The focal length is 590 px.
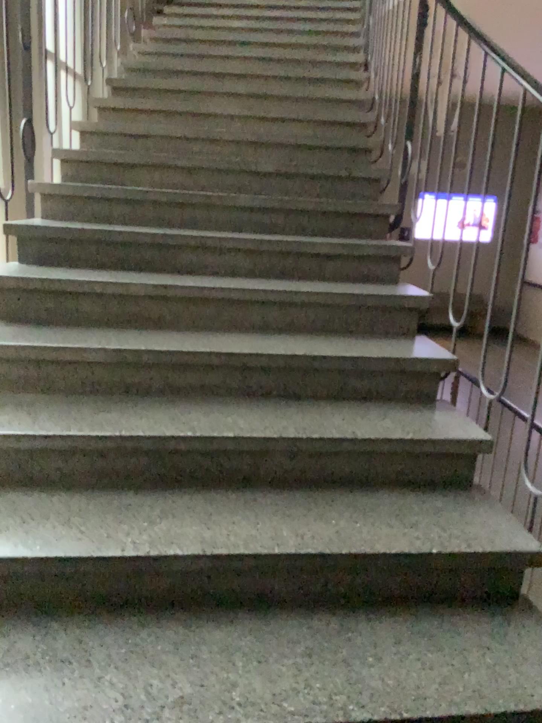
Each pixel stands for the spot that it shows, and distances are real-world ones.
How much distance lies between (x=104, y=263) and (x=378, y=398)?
116cm

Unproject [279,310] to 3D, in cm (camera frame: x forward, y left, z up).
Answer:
(217, -3, 16)

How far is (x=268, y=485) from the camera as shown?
1652mm

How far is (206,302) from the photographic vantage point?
7.07 ft

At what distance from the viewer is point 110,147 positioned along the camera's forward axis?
3033mm

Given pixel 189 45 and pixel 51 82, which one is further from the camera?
pixel 189 45

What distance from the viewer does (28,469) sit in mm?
1572

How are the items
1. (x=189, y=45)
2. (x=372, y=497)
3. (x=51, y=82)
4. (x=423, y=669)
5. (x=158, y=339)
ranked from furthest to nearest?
(x=189, y=45) > (x=51, y=82) > (x=158, y=339) > (x=372, y=497) > (x=423, y=669)

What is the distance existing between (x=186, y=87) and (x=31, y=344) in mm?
2462

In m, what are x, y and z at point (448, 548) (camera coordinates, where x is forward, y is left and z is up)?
(1.40, -0.42, -0.46)

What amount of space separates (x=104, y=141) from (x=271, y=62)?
60.6 inches

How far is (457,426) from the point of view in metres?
1.74

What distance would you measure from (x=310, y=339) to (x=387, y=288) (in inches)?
15.0

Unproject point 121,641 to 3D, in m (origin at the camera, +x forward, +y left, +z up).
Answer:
(1.25, 0.31, -0.61)

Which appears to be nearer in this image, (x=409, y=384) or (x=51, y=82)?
(x=409, y=384)

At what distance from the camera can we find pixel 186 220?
2562mm

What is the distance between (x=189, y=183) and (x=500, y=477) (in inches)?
82.3

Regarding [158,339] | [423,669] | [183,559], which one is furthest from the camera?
[158,339]

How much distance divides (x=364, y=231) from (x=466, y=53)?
33.3 inches

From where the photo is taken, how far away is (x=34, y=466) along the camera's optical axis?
157 cm

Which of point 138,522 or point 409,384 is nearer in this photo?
point 138,522

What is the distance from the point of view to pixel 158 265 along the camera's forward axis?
2309mm

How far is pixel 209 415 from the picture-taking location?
171 cm
